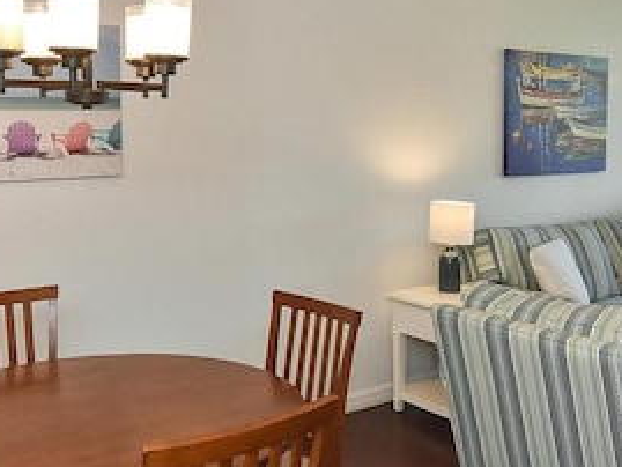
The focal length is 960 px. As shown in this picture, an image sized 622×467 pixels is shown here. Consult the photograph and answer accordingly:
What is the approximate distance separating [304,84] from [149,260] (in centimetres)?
114

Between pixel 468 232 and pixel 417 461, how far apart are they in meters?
1.22

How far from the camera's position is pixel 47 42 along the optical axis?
2.30 metres

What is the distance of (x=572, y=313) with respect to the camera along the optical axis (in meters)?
2.95

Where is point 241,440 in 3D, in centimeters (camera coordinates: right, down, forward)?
(-12, 36, 165)

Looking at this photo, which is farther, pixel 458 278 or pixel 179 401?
pixel 458 278

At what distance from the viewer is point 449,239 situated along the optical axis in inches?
187

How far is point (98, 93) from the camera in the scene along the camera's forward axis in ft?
8.03

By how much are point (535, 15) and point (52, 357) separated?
370cm

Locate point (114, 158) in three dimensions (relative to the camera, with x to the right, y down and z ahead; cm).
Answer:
(-77, -29, 389)

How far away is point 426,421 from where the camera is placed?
4.69 m

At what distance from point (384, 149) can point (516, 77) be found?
108cm

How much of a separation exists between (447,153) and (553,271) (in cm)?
87

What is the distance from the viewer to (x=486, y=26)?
534 cm

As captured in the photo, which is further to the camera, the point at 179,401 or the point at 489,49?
the point at 489,49

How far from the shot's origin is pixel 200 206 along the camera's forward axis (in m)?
4.17

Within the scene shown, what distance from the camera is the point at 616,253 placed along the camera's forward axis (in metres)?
5.53

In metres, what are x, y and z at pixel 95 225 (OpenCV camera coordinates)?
(-0.85, -0.02, 3.87)

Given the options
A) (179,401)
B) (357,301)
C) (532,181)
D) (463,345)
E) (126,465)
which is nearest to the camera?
(126,465)

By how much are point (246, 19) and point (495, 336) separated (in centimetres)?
194

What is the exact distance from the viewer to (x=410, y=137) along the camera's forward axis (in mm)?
4992

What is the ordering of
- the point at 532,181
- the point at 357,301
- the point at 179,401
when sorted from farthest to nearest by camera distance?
the point at 532,181 → the point at 357,301 → the point at 179,401

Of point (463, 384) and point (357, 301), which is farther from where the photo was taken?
point (357, 301)
